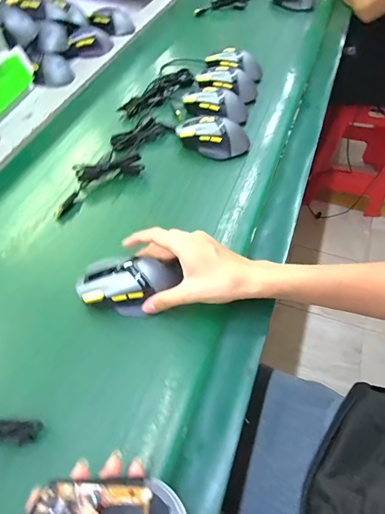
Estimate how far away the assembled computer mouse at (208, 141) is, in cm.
57.9
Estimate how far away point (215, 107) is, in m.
0.609
